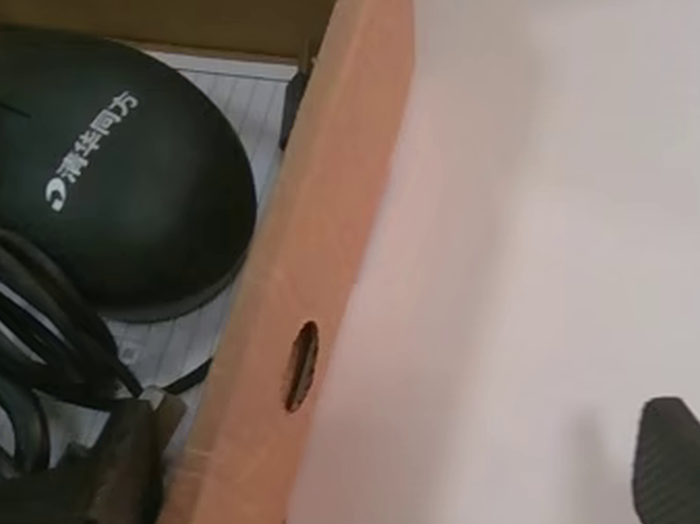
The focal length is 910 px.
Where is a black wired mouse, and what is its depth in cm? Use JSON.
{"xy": [92, 146], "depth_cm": 19.3}
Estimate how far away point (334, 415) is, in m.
0.20
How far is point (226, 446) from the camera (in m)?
0.15
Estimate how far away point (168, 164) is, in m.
0.20
